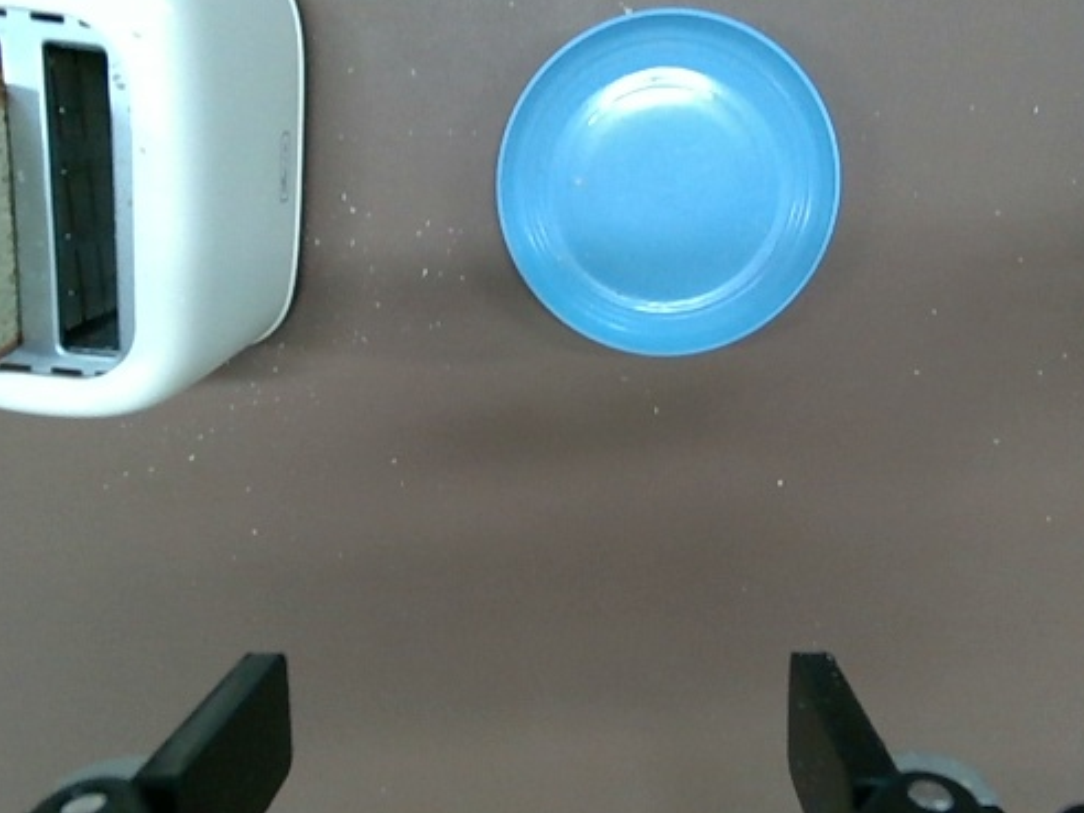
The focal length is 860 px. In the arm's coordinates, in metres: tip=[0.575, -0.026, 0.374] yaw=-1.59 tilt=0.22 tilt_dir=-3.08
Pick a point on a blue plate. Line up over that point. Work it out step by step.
Blue plate: at (668, 179)
Going straight down, the gripper lands at: (566, 267)
Offset right in the picture ≈ 0.062 m
Offset up in the picture ≈ 0.051 m
Picture right, in the arm's axes = (cos(yaw), sin(yaw)) = (cos(-1.59), sin(-1.59)) = (-0.019, -1.000)
Picture up, in the arm's axes = (-sin(yaw), cos(yaw)) = (1.000, -0.019)
Move = offset right × picture right + offset up × picture up = 0.062 × (-0.019, -1.000) + 0.051 × (1.000, -0.019) = (0.050, -0.063) m
New position = tip + move = (0.575, -0.026) + (0.050, -0.063) = (0.625, -0.089) m
Length of the move = √(0.050² + (-0.063)²) = 0.080 m
Lined up before the move (within 0.02 m)? 0.080 ≥ 0.02, so no
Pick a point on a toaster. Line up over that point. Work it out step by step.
Toaster: at (194, 142)
Going straight down, the gripper lands at: (566, 267)
Offset right in the picture ≈ -0.152 m
Offset up in the picture ≈ 0.087 m
Picture right, in the arm's axes = (cos(yaw), sin(yaw)) = (cos(-1.59), sin(-1.59)) = (-0.019, -1.000)
Picture up, in the arm's axes = (-sin(yaw), cos(yaw)) = (1.000, -0.019)
Move = offset right × picture right + offset up × picture up = -0.152 × (-0.019, -1.000) + 0.087 × (1.000, -0.019) = (0.090, 0.150) m
New position = tip + move = (0.575, -0.026) + (0.090, 0.150) = (0.665, 0.124) m
Length of the move = √(0.090² + 0.150²) = 0.175 m
Lined up before the move (within 0.02 m)? 0.175 ≥ 0.02, so no
